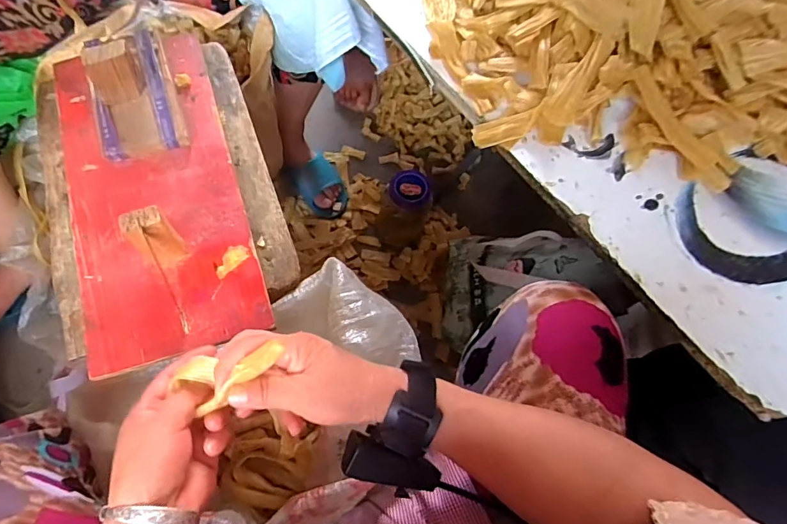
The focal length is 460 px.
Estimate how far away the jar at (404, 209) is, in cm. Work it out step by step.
Endpoints: (416, 170), (388, 248)
Physical size ≈ 15.6 cm
Size in pixels = √((416 - 388)² + (248 - 170)²) = 83 px
Depth = focal length × physical size / size in pixels = 460 × 15.6 / 83 = 86.5 cm
